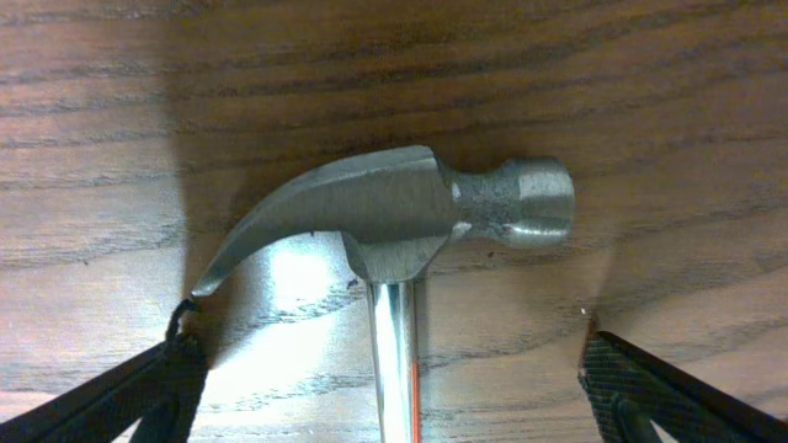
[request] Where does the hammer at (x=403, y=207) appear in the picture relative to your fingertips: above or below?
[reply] above
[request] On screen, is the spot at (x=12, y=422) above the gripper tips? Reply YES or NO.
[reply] NO
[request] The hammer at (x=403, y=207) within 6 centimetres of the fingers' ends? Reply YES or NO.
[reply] YES
